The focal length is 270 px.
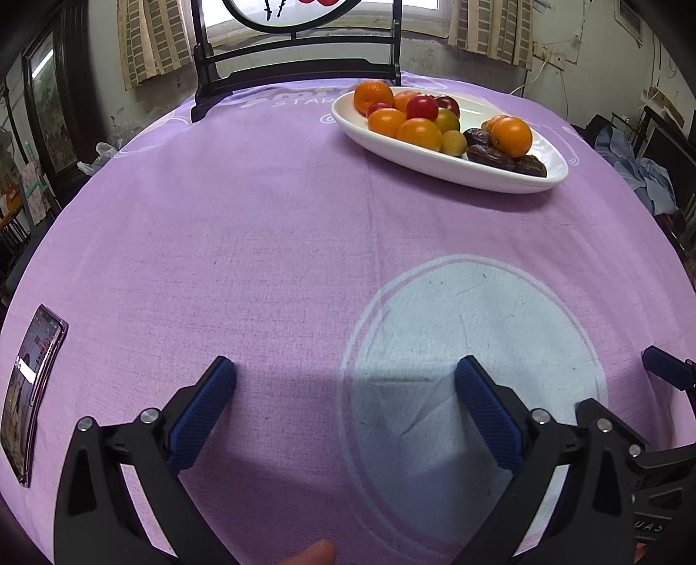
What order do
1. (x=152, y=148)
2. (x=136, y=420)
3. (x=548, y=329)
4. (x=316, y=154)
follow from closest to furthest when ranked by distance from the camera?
(x=136, y=420)
(x=548, y=329)
(x=316, y=154)
(x=152, y=148)

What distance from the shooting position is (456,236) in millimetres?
159

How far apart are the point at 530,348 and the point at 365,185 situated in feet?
0.51

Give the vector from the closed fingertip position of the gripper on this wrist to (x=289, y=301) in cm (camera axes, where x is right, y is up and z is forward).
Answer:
(-2.7, 2.7, 0.2)

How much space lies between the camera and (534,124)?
1.007 ft

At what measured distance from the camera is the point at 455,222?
16.7 centimetres

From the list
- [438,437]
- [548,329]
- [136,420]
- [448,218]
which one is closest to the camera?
[136,420]

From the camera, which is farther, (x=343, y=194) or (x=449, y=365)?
(x=343, y=194)

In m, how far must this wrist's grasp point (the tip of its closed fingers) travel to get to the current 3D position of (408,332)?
0.03

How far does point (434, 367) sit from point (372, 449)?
45 millimetres

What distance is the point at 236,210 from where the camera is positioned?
0.580 ft

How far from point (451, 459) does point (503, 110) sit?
505 millimetres

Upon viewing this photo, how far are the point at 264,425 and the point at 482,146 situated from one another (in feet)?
0.80

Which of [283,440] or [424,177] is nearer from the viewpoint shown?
[283,440]

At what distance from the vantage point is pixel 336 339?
12.1 centimetres

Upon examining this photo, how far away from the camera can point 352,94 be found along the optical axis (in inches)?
10.17

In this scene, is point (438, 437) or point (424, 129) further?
point (424, 129)

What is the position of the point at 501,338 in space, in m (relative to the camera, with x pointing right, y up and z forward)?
(0.081, -0.027, 0.118)

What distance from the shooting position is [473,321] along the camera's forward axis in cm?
12.4

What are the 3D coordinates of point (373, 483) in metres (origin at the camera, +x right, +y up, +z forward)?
(0.011, -0.077, 0.083)

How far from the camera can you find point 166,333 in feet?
0.40

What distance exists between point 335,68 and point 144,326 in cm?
46.9

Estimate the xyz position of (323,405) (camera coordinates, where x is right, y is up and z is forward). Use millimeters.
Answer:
(-9, -49, 103)

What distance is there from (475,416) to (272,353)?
3.59 inches

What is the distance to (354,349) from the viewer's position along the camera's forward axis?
118 mm

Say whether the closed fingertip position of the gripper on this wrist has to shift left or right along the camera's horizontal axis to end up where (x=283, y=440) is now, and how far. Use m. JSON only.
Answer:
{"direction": "left", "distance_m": 0.024}

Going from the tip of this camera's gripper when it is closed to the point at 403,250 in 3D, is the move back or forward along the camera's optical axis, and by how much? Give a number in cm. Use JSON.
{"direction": "forward", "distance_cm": 2.1}
